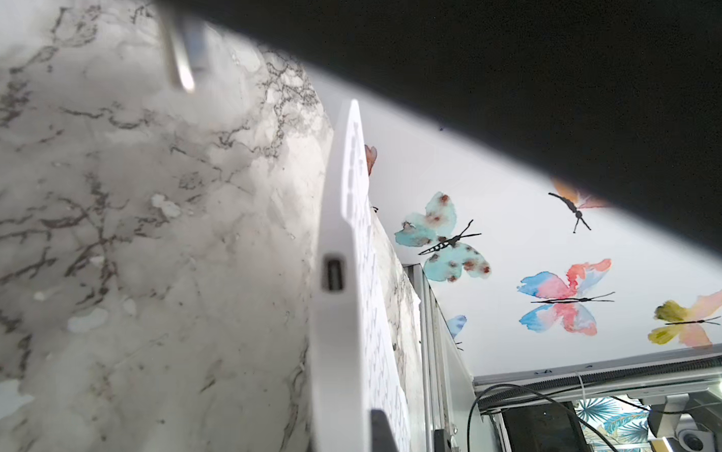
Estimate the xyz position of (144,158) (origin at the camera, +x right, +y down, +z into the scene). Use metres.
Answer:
(-0.078, -0.023, 0.119)

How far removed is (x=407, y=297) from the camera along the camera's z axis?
1.366 ft

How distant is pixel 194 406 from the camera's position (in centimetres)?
11.4

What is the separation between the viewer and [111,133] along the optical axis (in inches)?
4.32

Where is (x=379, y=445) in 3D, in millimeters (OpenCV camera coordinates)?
(4, 47, 78)

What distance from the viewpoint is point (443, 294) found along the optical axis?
1.806 feet

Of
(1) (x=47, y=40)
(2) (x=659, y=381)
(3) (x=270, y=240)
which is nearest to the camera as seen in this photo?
(1) (x=47, y=40)

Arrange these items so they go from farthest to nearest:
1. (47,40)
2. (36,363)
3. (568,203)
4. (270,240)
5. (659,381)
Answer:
1. (659,381)
2. (568,203)
3. (270,240)
4. (47,40)
5. (36,363)

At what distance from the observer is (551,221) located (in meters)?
0.47

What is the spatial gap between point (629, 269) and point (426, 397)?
34.5 cm

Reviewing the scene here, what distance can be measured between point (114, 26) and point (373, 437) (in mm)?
154

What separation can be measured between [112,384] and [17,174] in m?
0.06

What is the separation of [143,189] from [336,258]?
0.273 feet

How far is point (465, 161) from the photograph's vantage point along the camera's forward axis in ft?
1.41

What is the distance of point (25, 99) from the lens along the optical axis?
0.09m

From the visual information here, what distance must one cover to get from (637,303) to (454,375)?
288 millimetres

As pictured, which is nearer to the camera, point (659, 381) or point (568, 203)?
point (568, 203)

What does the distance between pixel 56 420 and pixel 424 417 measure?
0.33 m

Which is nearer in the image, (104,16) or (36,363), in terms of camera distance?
(36,363)

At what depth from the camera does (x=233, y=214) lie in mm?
155

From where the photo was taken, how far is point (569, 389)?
2.016 ft

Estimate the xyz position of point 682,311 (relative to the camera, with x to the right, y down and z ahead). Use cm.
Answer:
(47.1, 11.7, 52.9)

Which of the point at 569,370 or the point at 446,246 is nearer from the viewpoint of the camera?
the point at 446,246
